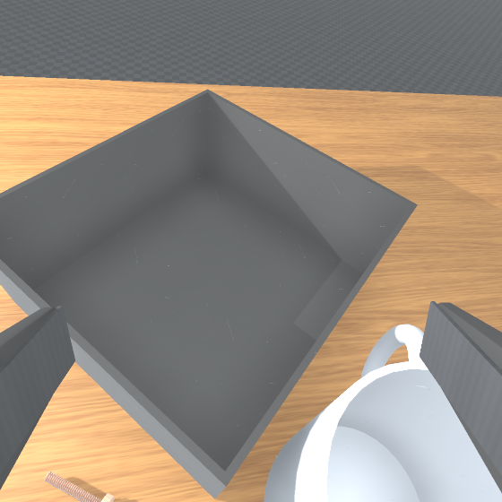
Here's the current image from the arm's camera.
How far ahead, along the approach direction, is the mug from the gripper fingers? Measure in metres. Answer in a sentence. Along where the gripper points, the separation between its tips and the mug is 0.076 metres.
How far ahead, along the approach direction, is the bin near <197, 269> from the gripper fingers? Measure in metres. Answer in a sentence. Along where the gripper points, the separation between its tips and the bin is 0.174 metres.
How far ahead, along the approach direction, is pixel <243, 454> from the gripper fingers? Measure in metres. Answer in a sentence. Along where the gripper points, the separation between its tips and pixel <243, 454> is 0.018 metres.
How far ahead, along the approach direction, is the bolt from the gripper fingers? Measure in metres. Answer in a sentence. Along where the gripper points, the separation between its tips and the bolt is 0.047 metres.
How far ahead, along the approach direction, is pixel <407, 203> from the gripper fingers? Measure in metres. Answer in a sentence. Along where the gripper points, the separation between its tips and pixel <407, 203> is 0.148 metres.
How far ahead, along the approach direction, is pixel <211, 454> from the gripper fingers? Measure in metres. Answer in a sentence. Along where the gripper points, the separation between its tips and pixel <211, 454> is 0.068 metres.
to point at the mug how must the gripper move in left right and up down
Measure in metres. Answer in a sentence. For the TCP to aim directly at the mug, the required in-plane correction is 0.080 metres to the right and 0.130 metres down.
